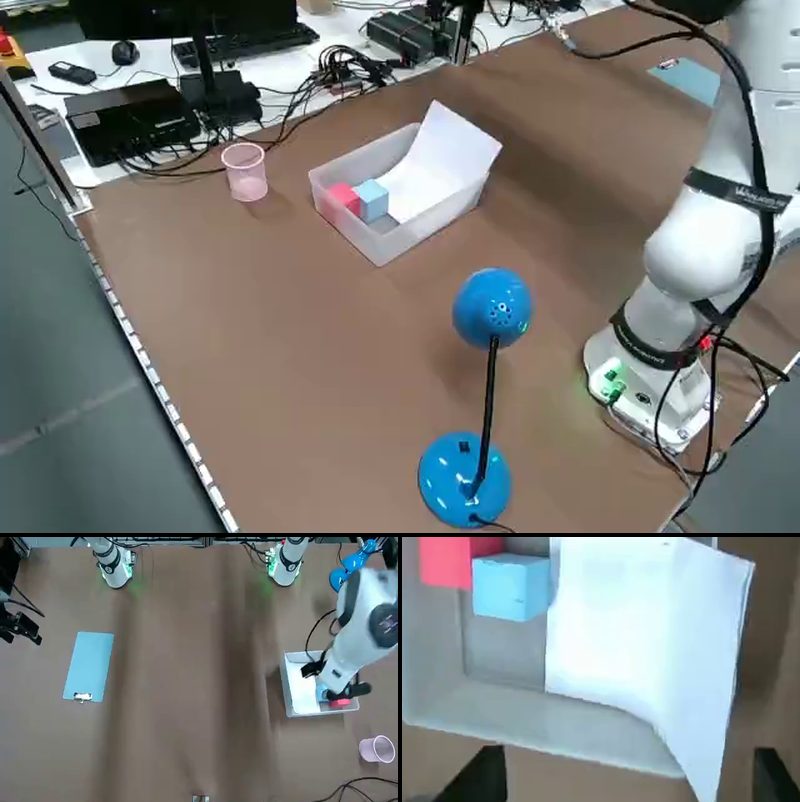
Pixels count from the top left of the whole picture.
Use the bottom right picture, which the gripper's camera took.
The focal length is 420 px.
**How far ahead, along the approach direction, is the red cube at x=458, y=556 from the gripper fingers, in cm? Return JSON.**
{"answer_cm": 28.5}

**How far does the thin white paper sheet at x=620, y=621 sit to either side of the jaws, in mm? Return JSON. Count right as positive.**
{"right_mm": -36}

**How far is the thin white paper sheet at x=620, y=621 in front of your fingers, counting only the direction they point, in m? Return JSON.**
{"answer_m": 0.323}

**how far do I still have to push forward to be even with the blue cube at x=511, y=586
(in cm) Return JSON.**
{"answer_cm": 27.8}

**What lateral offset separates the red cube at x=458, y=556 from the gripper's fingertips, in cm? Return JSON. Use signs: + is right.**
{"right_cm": -19.9}

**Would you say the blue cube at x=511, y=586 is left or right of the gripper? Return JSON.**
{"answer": "left"}

